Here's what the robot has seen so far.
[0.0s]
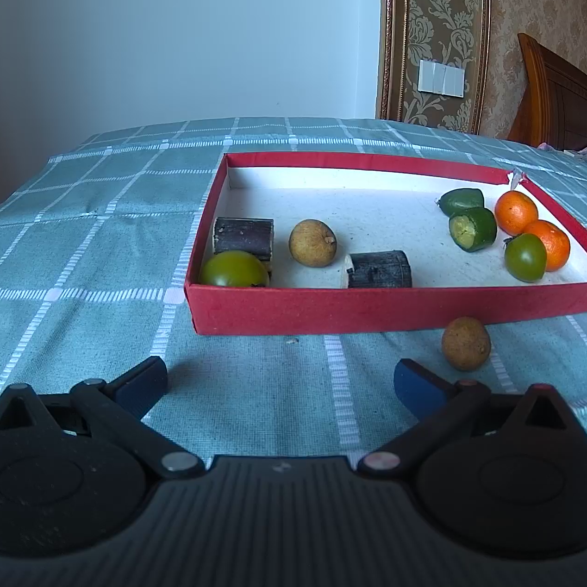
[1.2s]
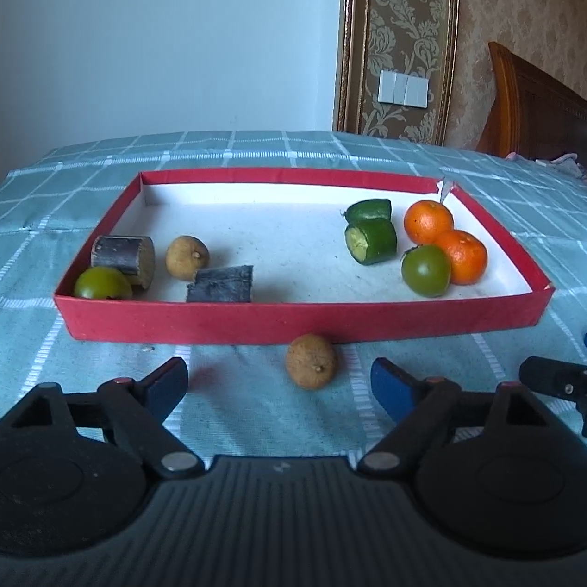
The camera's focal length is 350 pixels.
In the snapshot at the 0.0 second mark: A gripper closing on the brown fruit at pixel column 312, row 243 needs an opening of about 29 mm.
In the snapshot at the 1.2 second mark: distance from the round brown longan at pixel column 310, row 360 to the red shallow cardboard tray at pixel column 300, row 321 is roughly 23 mm
